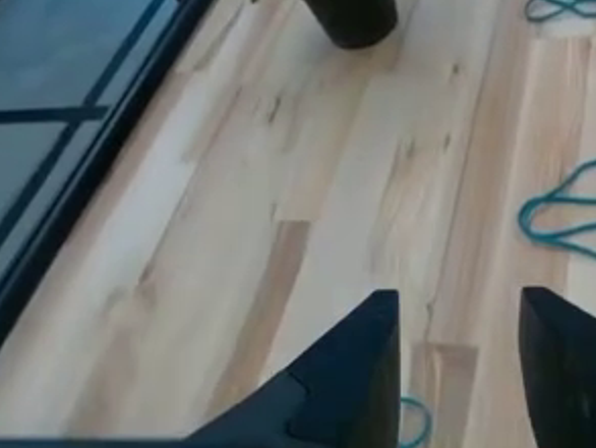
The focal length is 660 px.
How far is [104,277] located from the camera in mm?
525

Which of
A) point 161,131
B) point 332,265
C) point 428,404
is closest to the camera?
point 428,404

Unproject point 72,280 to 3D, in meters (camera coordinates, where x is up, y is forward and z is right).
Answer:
(-0.042, 0.538, -0.169)

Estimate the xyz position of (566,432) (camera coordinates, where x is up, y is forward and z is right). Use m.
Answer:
(-0.027, 0.080, 0.034)

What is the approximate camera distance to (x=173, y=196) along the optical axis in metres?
0.550

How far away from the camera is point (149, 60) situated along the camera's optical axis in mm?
681

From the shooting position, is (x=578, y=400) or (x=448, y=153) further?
(x=448, y=153)

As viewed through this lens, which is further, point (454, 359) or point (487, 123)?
point (487, 123)

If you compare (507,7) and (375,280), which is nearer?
(375,280)

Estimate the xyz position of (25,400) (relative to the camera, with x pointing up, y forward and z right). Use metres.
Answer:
(-0.119, 0.483, -0.181)

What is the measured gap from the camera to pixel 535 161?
0.418m

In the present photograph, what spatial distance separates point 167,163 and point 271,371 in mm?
239

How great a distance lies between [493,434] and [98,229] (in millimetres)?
364

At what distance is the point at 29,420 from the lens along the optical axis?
0.470 m

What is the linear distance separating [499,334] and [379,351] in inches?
11.80

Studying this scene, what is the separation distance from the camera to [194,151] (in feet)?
1.891

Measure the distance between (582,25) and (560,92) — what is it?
0.239 ft

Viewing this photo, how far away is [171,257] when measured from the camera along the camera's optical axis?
508 mm

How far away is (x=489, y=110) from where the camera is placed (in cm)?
46.4

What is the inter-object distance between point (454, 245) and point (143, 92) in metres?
0.368

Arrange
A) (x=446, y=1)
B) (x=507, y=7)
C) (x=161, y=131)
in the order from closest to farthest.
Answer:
(x=507, y=7) → (x=446, y=1) → (x=161, y=131)

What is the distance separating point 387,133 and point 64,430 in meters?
0.296

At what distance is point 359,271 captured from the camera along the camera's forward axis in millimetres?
428
